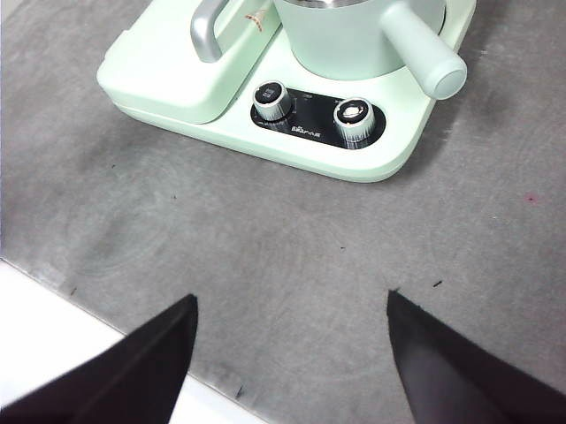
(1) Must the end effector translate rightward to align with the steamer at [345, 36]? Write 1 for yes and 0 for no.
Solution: 1
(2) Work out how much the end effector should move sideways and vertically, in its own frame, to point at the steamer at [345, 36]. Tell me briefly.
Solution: Go 4.5 centimetres to the right and 8.7 centimetres up.
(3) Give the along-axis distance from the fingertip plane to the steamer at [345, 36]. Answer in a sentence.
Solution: Projected onto the approach axis, the distance from the fingertips to the steamer at [345, 36] comes to 25.7 centimetres.
